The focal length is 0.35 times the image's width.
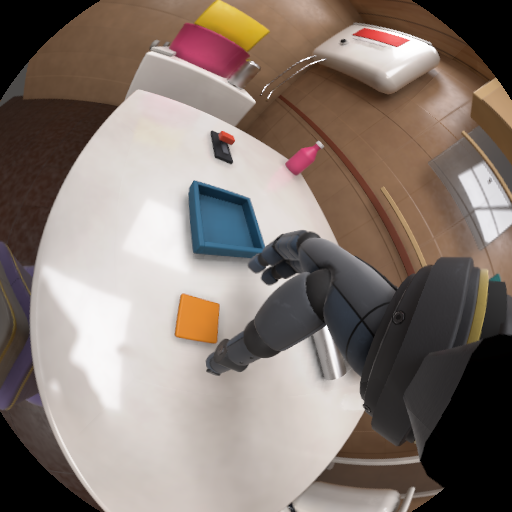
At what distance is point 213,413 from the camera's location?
0.462 ft

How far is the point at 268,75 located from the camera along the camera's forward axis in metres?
1.339

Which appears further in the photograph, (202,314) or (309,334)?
(202,314)

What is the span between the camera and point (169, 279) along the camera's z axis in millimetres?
189

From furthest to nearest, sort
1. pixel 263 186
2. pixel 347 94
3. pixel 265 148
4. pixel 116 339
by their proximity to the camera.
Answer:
pixel 347 94, pixel 265 148, pixel 263 186, pixel 116 339

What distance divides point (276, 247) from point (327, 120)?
167.2 centimetres

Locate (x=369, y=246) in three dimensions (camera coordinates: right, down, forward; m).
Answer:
(0.704, -0.059, 0.967)

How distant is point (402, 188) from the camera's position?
79.4 cm

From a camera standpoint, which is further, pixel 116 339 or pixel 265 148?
pixel 265 148

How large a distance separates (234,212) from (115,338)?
0.845 ft

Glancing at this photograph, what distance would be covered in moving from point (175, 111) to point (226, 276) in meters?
0.494

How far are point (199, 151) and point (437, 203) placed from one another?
1.203 metres

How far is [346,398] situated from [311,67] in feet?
9.213

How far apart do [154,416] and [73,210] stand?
0.240 metres

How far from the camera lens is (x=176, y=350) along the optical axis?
0.157m

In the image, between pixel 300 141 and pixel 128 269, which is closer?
pixel 128 269

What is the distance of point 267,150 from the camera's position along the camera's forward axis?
64.6 cm

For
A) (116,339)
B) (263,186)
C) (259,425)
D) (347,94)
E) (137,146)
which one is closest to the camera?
(116,339)

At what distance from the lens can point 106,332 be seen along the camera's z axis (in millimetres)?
118

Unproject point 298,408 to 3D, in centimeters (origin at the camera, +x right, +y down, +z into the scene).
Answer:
(6.7, 24.0, 20.7)

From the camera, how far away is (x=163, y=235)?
20.8 centimetres

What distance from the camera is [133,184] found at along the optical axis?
0.665 ft

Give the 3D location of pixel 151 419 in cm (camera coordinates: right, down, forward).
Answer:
(-10.0, 15.6, 10.0)
